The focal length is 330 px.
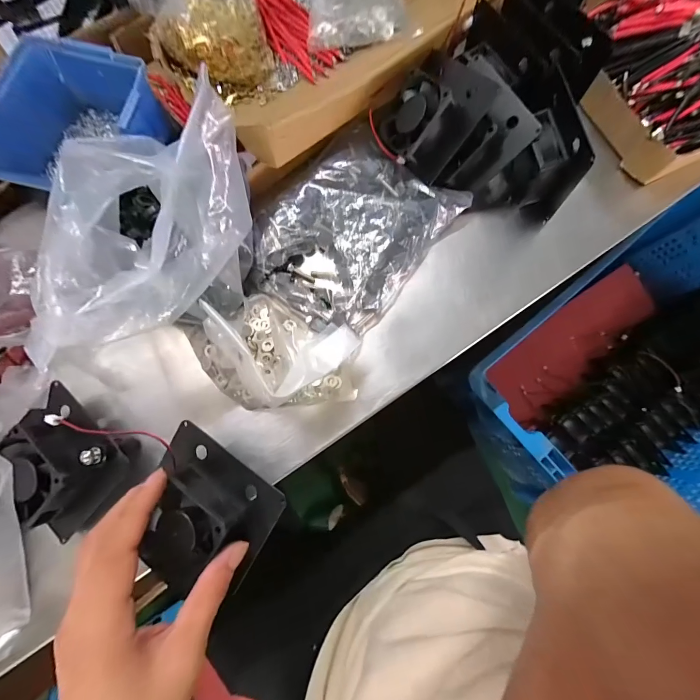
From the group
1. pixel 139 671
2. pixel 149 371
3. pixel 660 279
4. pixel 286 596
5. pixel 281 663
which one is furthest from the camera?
pixel 660 279

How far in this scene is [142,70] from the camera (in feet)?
0.961

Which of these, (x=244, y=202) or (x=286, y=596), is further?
(x=286, y=596)

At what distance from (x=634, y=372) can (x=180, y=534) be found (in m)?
0.764

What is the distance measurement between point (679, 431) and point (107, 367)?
2.906 feet

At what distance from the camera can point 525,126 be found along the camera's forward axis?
0.952 ft

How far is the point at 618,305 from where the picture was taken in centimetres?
70.1

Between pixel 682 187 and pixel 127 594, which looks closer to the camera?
pixel 127 594

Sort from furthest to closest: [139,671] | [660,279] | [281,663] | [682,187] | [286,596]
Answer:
[660,279] → [286,596] → [281,663] → [682,187] → [139,671]

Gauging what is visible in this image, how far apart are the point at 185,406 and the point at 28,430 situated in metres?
0.106

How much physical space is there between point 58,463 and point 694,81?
2.184 feet

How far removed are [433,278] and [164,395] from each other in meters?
0.281

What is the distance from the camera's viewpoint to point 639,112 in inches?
13.73

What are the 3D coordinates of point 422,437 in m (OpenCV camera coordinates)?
(0.141, 0.169, 0.634)

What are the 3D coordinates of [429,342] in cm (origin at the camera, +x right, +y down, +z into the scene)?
(7.6, -0.7, 31.3)

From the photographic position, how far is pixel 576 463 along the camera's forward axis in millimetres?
600

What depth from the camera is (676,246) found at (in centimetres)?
66.0

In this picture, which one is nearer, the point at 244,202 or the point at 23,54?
the point at 244,202

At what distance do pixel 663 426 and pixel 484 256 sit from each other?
0.571 m

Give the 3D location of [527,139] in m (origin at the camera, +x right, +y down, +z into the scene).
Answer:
(0.157, -0.187, 0.291)

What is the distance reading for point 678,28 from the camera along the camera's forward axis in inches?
13.74

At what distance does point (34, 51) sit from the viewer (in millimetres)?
306

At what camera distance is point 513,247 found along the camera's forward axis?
34.3 cm
